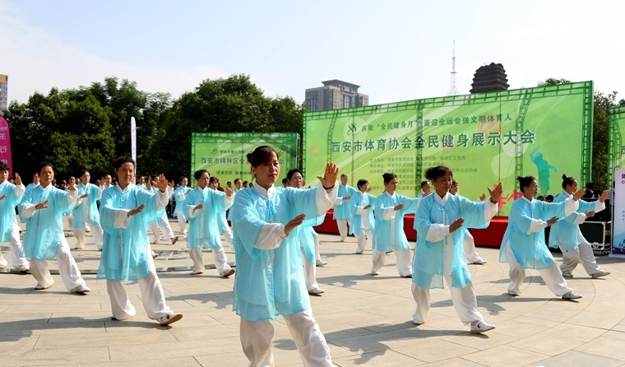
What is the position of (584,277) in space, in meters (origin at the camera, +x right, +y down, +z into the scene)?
(4.45, 1.54, 8.39)

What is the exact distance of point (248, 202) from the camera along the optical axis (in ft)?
11.3

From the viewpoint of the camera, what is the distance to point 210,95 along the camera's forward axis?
29734mm

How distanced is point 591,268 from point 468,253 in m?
2.14

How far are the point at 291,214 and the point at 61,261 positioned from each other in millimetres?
4264

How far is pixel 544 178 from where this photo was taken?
1206 centimetres

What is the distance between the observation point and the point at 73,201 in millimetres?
6664

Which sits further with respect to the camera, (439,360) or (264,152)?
(439,360)

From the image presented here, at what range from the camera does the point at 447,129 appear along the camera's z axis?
13.9 m

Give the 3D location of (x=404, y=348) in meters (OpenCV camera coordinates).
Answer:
(0.79, 1.43, 4.44)

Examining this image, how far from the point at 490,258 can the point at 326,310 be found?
6064 millimetres

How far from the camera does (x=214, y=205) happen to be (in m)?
8.43

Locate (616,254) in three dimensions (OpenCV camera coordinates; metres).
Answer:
(6.66, 1.56, 11.23)

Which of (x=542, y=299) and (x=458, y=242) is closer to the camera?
(x=458, y=242)

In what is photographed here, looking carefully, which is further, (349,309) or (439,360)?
(349,309)

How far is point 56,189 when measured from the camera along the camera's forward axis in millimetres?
6840

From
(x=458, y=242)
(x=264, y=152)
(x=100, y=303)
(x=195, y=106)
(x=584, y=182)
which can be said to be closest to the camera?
(x=264, y=152)

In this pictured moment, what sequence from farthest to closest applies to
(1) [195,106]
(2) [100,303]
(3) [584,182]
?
(1) [195,106], (3) [584,182], (2) [100,303]

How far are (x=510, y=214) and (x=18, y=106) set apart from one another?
3111 centimetres

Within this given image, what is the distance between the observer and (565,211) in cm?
654

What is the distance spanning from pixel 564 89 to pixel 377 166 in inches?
220

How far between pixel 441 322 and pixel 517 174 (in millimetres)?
8285

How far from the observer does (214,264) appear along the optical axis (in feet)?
30.6
